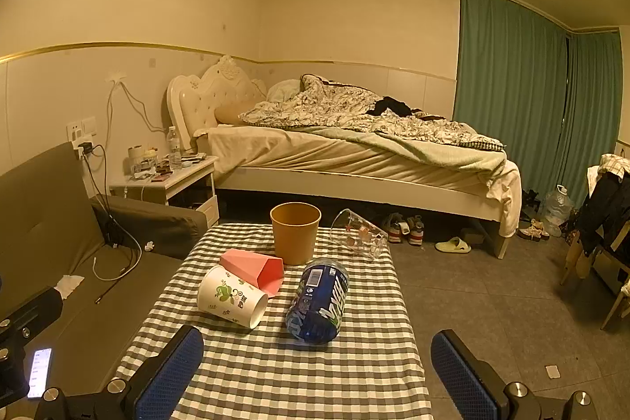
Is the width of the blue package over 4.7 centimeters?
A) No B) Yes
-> B) Yes
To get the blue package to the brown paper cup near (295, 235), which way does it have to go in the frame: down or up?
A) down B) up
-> B) up
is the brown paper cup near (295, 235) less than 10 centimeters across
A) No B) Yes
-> B) Yes
